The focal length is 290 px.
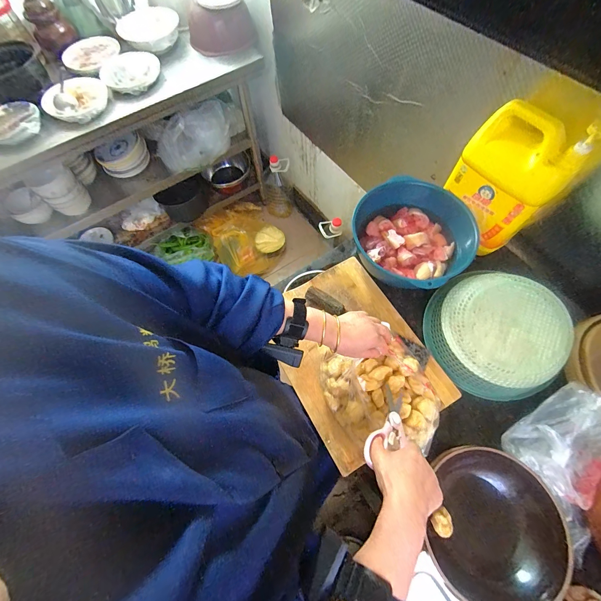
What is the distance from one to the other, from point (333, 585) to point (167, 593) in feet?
0.720

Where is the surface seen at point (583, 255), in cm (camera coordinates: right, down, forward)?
(61.2, -9.8, 63.3)

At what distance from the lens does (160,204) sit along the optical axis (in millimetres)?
1501

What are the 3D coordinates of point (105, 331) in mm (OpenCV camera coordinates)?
(-147, 23, 220)

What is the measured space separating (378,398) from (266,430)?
0.256m

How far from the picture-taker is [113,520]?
0.599 ft

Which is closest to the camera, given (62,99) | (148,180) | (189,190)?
(62,99)

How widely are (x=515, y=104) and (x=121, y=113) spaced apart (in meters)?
1.133

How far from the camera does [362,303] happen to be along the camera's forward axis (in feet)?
2.229

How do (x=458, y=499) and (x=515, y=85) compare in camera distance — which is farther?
(x=515, y=85)

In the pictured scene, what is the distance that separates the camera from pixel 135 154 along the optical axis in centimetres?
125.1

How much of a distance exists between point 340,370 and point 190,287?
12.61 inches

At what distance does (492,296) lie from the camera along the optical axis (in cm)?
54.5

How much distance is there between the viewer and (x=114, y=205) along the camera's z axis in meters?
1.272

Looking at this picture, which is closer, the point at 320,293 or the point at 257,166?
the point at 320,293

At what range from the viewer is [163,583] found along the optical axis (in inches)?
6.71

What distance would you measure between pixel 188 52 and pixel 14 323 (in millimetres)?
1436

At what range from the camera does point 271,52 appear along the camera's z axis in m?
1.198

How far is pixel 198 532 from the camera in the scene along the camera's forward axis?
0.202 meters

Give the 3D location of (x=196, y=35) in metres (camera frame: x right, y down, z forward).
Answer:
(-0.414, -1.053, 1.161)

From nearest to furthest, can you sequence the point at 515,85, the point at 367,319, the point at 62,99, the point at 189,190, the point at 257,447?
1. the point at 257,447
2. the point at 367,319
3. the point at 515,85
4. the point at 62,99
5. the point at 189,190

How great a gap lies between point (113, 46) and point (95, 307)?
1.320m
